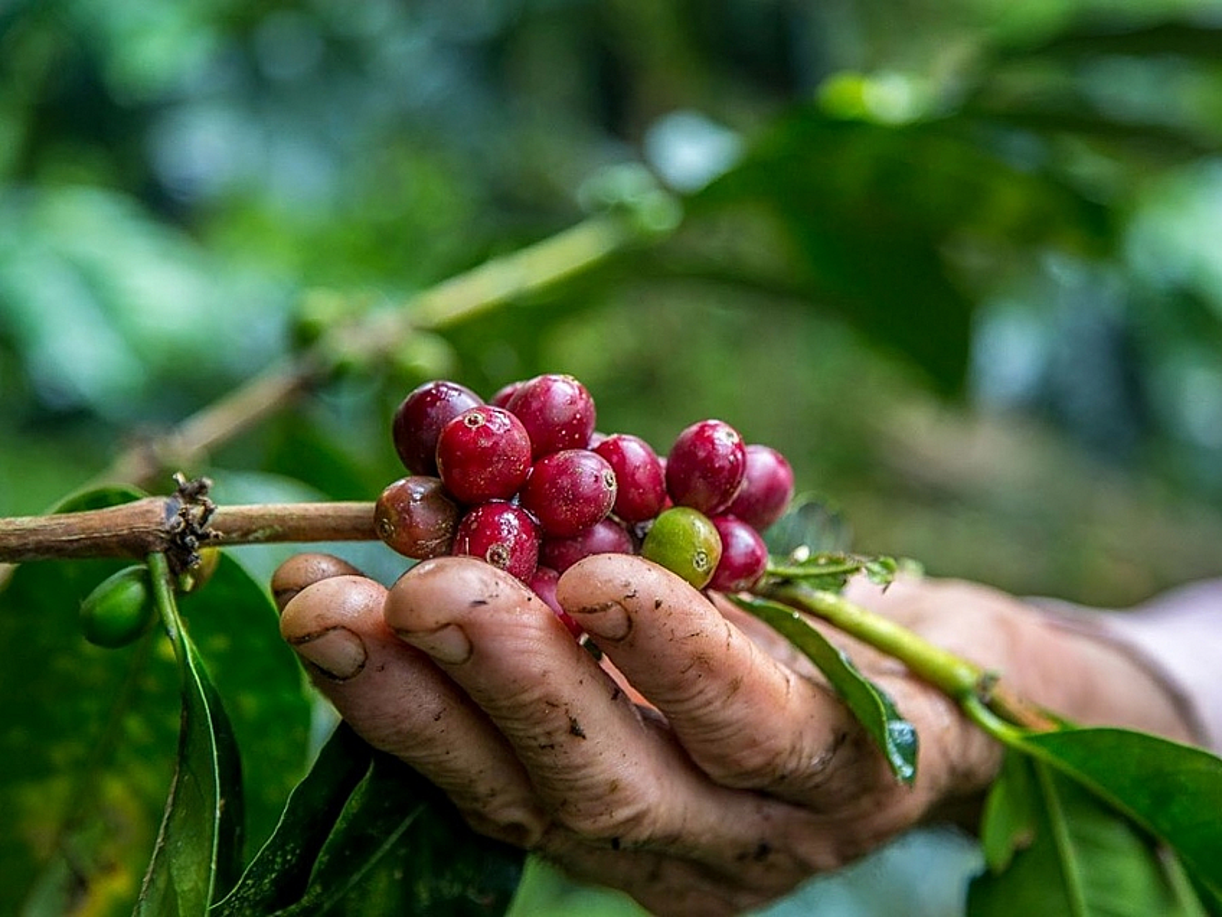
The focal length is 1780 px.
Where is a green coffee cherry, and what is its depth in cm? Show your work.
Position in the image: (118, 609)
Edges: (92, 643), (147, 568)
Apparent span = sqrt((147 - 92)^2 + (643 - 568)^2) = 93 px
Physical span ≈ 1.4 cm
Depth = focal length * physical span / apparent span = 1780 * 1.4 / 93 = 26.8 cm
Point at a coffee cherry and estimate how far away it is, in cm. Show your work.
Position in the image: (569, 490)
Edges: (523, 508), (614, 472)
Apparent span = sqrt((614 - 523)^2 + (508 - 472)^2) = 98 px
Physical span ≈ 1.5 cm
Depth = focal length * physical span / apparent span = 1780 * 1.5 / 98 = 27.2 cm
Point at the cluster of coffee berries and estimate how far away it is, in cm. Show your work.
Position in the image: (575, 488)
Edges: (405, 464), (780, 514)
Apparent span = sqrt((780 - 405)^2 + (514 - 464)^2) = 378 px
Physical span ≈ 5.9 cm
Depth = focal length * physical span / apparent span = 1780 * 5.9 / 378 = 27.8 cm
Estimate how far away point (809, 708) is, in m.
0.295
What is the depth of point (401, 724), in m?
0.269
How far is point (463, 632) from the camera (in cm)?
25.3
